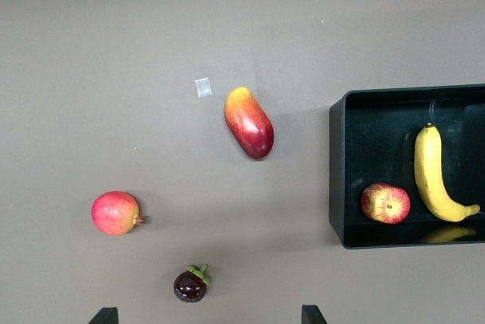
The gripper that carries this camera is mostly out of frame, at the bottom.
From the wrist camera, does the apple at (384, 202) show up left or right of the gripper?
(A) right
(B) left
A
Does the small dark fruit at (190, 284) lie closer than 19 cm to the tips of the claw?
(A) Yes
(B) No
B
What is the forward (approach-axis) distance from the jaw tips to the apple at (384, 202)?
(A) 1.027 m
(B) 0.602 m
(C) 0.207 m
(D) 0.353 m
D
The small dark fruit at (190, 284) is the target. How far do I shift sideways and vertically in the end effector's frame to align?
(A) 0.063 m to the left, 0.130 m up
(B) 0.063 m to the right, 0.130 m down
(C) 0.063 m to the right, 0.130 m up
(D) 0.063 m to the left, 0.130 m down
D
